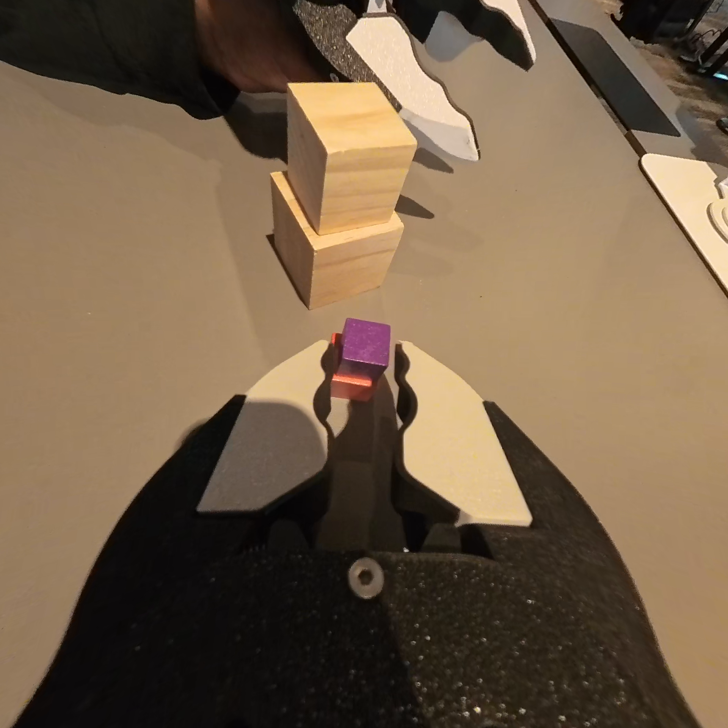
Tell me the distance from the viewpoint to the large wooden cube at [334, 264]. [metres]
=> It's 0.155 m away.
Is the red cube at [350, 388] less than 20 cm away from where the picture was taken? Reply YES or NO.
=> YES
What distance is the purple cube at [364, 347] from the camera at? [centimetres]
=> The purple cube at [364, 347] sits about 13.9 cm away.
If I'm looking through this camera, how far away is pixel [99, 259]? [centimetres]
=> Somewhere near 16.7 cm.
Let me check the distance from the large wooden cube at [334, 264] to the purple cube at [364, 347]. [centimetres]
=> Straight line: 4.8 cm.
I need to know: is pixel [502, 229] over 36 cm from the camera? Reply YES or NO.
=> NO
